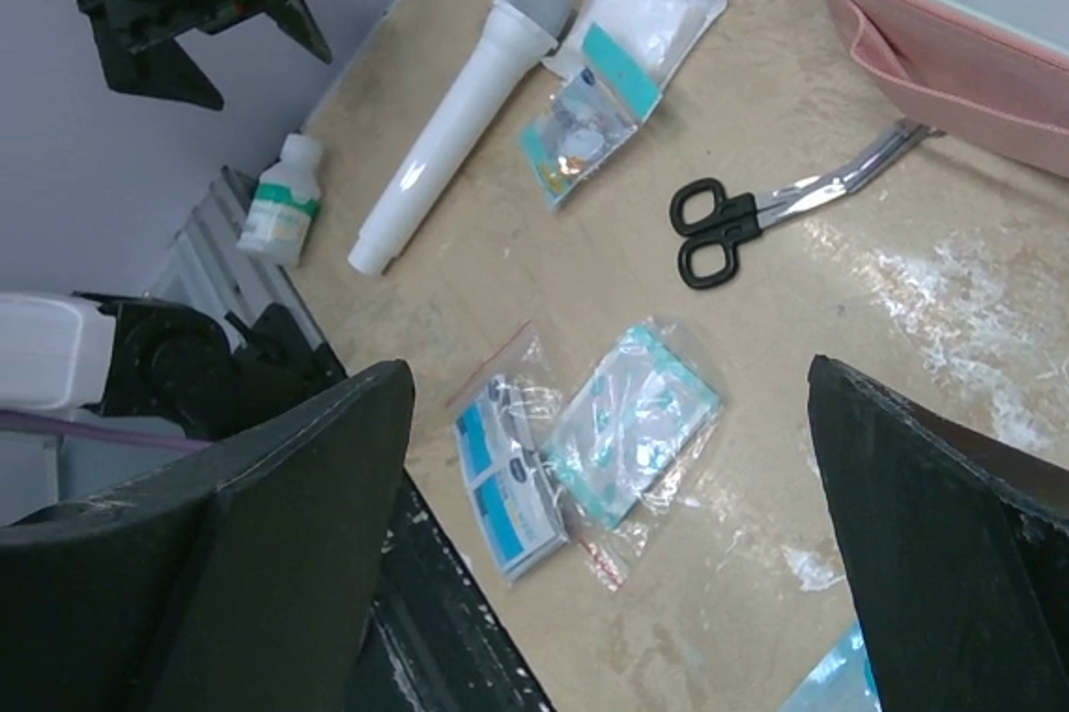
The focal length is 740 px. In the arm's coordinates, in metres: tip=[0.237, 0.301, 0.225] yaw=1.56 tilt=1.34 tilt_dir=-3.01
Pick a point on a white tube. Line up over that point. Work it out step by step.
White tube: at (513, 42)
Where the gripper would land: (869, 499)
Offset right in the picture: about -0.171 m
Offset up in the picture: about 0.291 m
Picture right, in the arm's axes = (cos(yaw), sin(yaw)) = (cos(1.56), sin(1.56)) = (0.011, 1.000)
Picture up, in the arm's axes = (-sin(yaw), cos(yaw)) = (-1.000, 0.011)
Move = offset right * picture right + offset up * picture up = -0.171 * (0.011, 1.000) + 0.291 * (-1.000, 0.011) = (-0.293, -0.168) m
New position = tip + move = (0.237, 0.301) + (-0.293, -0.168) = (-0.056, 0.133) m
Distance to move = sqrt((-0.293)^2 + (-0.168)^2) = 0.338 m
Already lined up (within 0.02 m)? 0.338 >= 0.02, so no
